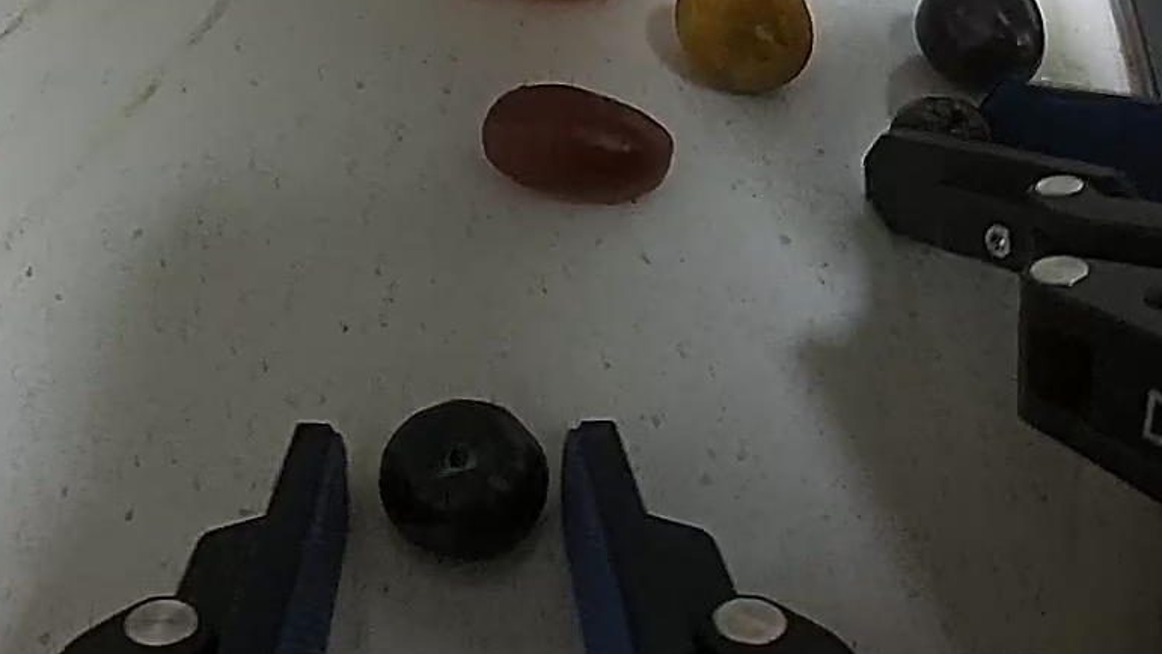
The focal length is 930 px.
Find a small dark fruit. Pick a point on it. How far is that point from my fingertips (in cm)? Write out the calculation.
Where the fingertips would meet: at (451, 454), depth ≈ 13.1 cm
Small dark fruit: at (464, 481), depth ≈ 11.7 cm
Ahead = object depth - fingertip depth = 11.7 - 13.1 = -1.4 cm
Right of the fingertips ≈ 0.2 cm
Down from the fingertips ≈ 0.0 cm
Straight-line distance = sqrt(ahead^2 + right^2 + down^2) = sqrt((-1.4)^2 + 0.2^2 + 0.0^2) = 1.4 cm
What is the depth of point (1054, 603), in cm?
11.1
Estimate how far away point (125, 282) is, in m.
0.153
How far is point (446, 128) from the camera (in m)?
0.174
